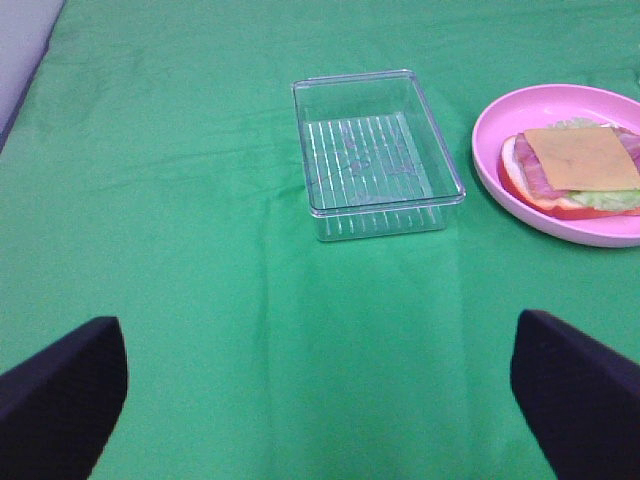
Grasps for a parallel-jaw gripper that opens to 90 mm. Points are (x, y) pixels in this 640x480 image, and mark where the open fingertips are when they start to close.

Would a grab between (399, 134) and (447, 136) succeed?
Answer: Yes

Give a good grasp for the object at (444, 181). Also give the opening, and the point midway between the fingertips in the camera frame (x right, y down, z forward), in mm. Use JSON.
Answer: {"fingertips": [[401, 152], [458, 151]], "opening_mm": 56, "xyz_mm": [112, -66, 497]}

